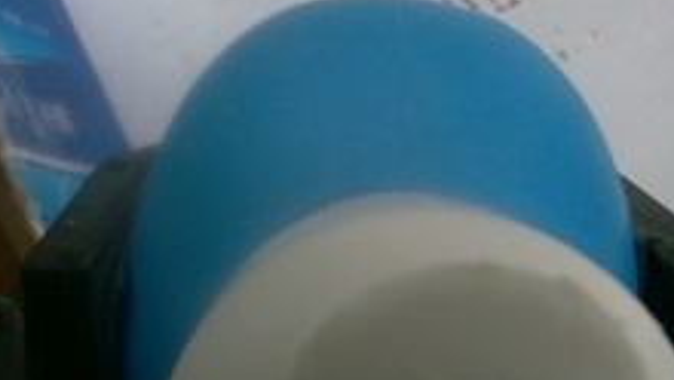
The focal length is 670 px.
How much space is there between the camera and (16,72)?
26.5cm

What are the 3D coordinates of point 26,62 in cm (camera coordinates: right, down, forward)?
(-13.7, -5.6, 28.0)

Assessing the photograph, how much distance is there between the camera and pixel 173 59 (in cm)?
39.1

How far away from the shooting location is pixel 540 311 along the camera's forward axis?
59mm

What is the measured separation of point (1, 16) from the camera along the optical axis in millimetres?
274

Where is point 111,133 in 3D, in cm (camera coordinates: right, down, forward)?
(-12.7, -3.2, 36.6)

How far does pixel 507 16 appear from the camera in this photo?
39.9 centimetres

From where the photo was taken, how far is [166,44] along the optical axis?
39.0cm

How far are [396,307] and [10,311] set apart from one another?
0.043m

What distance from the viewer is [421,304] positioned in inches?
2.30

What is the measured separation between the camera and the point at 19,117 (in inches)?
9.76

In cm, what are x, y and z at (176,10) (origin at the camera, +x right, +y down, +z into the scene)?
(-9.7, -10.8, 38.9)

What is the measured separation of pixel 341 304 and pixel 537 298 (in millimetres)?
17

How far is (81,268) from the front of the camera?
0.073 m
